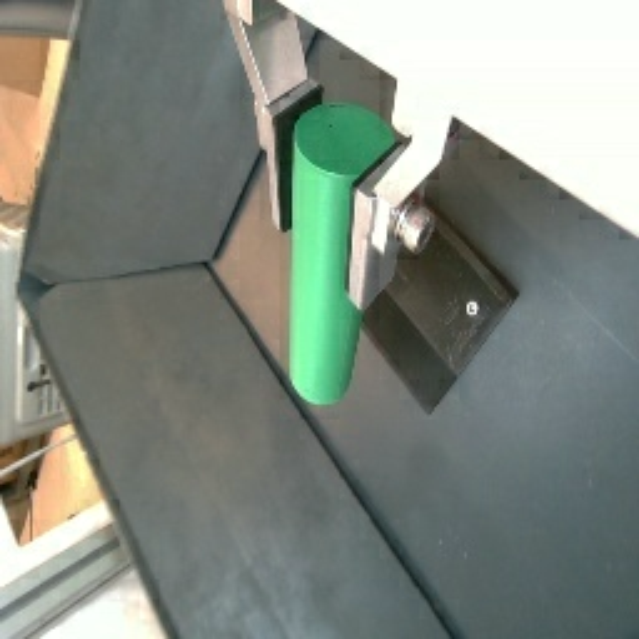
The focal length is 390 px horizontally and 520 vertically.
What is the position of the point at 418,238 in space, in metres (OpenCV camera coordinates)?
(0.030, -0.017, 0.110)

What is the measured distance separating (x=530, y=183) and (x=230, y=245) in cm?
33.8

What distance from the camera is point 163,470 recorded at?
1.395 ft

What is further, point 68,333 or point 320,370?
point 68,333

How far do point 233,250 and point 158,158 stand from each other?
0.118 meters

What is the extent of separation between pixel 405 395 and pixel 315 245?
288 millimetres

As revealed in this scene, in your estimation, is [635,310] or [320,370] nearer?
[320,370]

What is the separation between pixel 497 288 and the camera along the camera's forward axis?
1.064 ft

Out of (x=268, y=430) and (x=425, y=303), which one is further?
(x=268, y=430)

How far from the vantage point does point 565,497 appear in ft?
1.073

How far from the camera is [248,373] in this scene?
468 millimetres

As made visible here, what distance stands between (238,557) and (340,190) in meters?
0.360

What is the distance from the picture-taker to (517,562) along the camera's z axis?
350 mm

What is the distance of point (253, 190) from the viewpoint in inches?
18.72

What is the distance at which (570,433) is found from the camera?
1.056 feet

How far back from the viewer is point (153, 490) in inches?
16.44

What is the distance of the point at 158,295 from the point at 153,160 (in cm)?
12.7

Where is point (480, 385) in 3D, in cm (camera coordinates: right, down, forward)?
(15.5, 4.6, 35.6)

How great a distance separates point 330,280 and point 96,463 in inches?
15.84

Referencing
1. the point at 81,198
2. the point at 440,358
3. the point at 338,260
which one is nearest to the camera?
the point at 338,260

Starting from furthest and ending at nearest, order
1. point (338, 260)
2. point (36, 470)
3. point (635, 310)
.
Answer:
1. point (36, 470)
2. point (635, 310)
3. point (338, 260)

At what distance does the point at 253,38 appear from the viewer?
0.384 feet

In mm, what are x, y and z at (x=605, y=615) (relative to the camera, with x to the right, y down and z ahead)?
(240, 182, 318)
